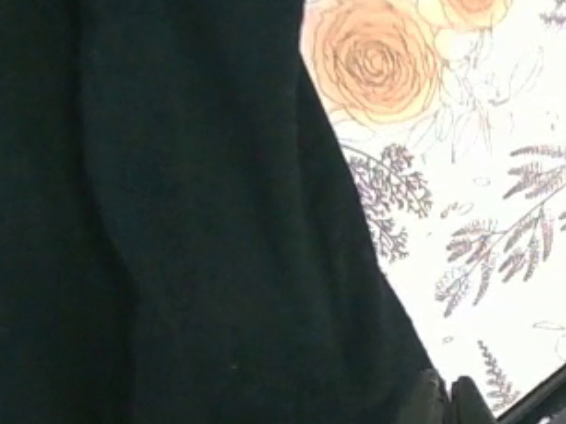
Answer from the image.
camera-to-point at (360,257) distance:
8.7 inches
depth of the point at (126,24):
8.5 inches
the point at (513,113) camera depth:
9.5 inches
